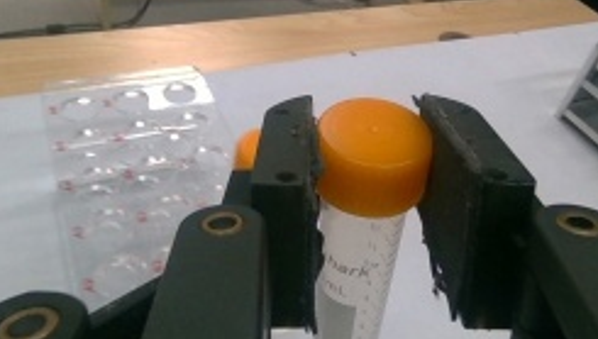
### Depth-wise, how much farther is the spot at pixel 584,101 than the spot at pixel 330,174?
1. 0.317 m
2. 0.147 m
1

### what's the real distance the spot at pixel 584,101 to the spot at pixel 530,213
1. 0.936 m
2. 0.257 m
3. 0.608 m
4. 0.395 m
4

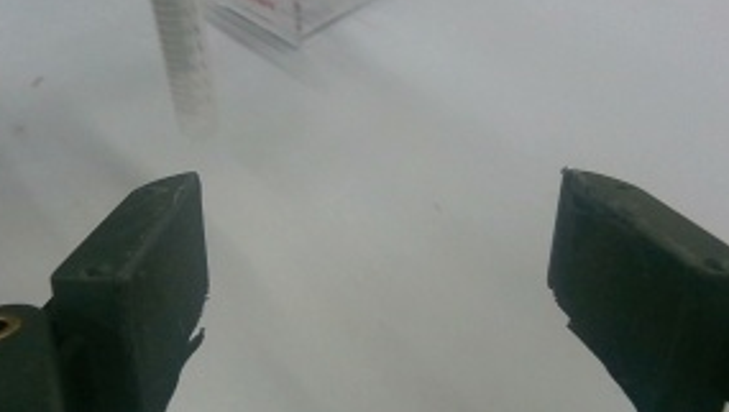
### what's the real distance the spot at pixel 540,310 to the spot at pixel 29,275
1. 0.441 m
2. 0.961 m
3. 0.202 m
3

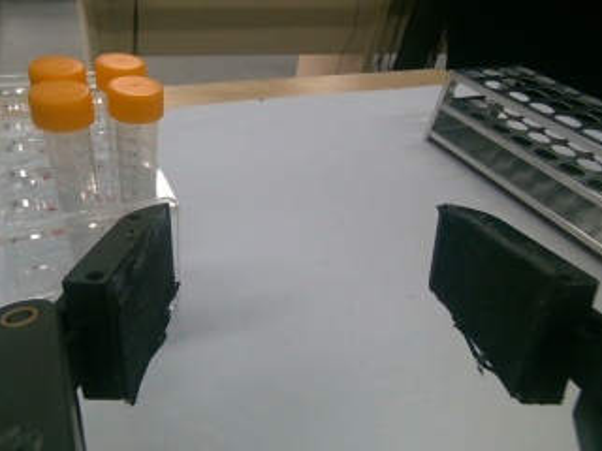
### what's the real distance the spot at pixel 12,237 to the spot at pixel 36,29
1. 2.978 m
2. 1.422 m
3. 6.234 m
1

